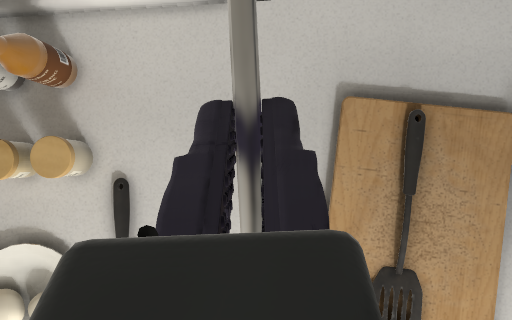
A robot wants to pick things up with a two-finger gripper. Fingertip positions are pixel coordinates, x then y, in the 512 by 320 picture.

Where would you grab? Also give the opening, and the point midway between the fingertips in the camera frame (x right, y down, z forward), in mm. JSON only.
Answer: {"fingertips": [[59, 184], [62, 130]], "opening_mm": 80, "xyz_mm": [-290, -4, 728]}

